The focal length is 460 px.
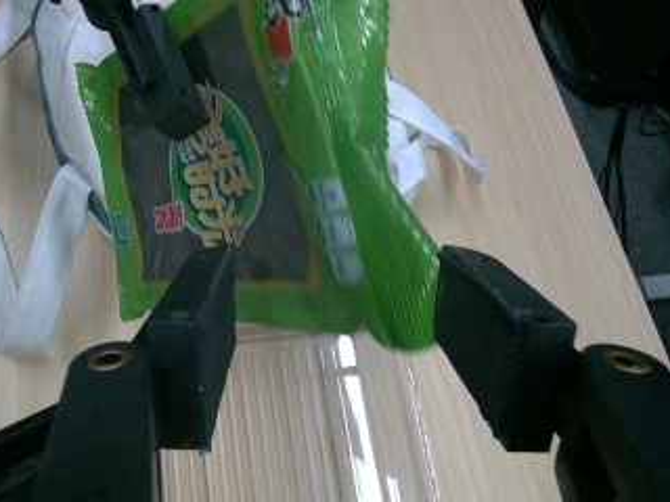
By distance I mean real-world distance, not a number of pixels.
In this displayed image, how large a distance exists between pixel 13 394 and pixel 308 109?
285mm

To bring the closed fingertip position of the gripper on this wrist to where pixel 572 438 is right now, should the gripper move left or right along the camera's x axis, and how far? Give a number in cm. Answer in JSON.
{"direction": "right", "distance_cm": 3.8}

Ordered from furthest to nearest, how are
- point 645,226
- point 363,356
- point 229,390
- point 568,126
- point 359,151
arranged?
point 645,226 → point 568,126 → point 363,356 → point 229,390 → point 359,151

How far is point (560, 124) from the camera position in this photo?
0.52 metres

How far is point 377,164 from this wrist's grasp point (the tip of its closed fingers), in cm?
3.4

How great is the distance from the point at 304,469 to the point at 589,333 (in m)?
0.29

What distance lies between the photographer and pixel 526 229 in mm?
458

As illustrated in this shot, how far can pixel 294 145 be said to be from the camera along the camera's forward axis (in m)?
0.12

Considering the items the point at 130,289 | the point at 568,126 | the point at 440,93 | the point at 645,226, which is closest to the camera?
the point at 130,289

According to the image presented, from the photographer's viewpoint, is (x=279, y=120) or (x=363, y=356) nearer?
(x=279, y=120)

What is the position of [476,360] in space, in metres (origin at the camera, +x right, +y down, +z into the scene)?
(0.026, 0.021, 0.088)

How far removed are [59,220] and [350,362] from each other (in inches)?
8.90

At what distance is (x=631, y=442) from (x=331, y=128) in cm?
9.0

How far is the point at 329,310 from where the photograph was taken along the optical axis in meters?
0.13

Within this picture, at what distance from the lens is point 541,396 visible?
3.07 inches

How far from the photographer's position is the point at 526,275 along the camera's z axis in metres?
0.44

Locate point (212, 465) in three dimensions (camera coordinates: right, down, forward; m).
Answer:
(-0.083, 0.145, 0.299)

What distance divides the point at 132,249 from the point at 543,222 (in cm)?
40.8

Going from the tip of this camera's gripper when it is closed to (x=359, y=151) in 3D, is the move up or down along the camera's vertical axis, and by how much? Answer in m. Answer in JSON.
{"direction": "up", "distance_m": 0.034}

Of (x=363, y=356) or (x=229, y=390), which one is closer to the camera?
(x=229, y=390)

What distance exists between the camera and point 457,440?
1.190 ft

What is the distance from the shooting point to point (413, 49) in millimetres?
492

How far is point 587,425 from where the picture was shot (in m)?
0.07

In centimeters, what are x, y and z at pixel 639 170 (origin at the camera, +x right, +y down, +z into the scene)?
(93.9, -25.0, 148.9)

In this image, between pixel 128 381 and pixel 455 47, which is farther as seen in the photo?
pixel 455 47

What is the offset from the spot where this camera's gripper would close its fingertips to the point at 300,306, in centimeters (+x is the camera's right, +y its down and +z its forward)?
(-1.0, 0.8, 2.2)

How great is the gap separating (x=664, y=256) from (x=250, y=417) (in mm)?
1487
